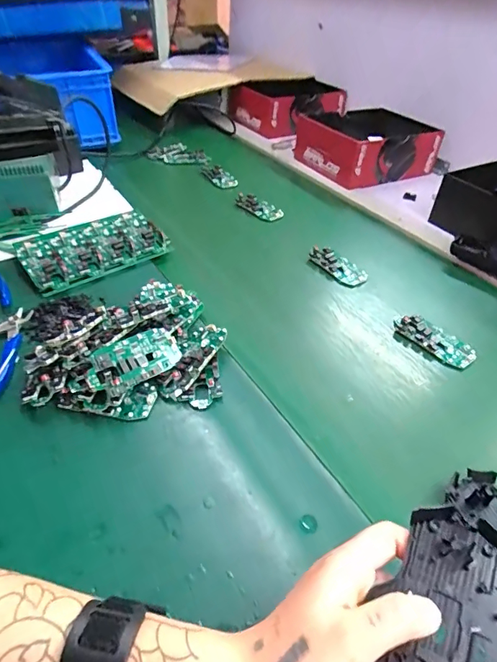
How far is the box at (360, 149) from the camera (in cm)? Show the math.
Opposite edges: (293, 153), (441, 144)
Real span ≈ 31.2 cm
Span in pixels = √((441 - 293)² + (153 - 144)²) = 148 px
Focal length ≈ 430 px
Distance from the camera = focal length × real span / span in pixels = 430 × 31.2 / 148 = 90.6 cm
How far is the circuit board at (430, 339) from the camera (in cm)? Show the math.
Opposite edges: (395, 319), (471, 364)
Real span ≈ 10.6 cm
Span in pixels = √((471 - 395)² + (364 - 319)²) = 88 px
Distance from the camera = focal length × real span / span in pixels = 430 × 10.6 / 88 = 51.8 cm
